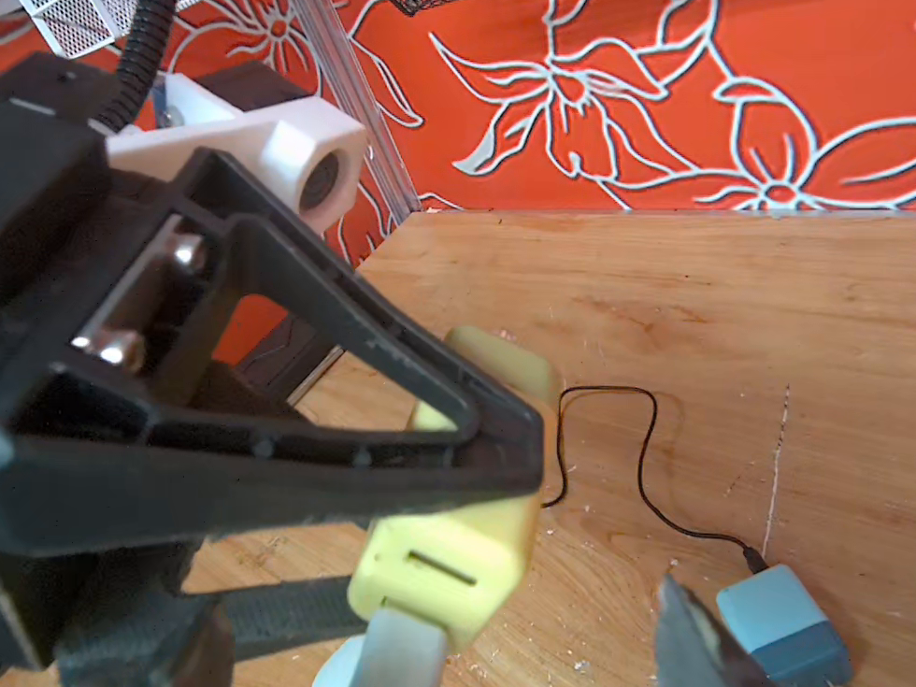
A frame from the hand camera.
Q1. how far ahead of the gripper tips is the yellow plastic plug block along its axis
A1. About 0.023 metres

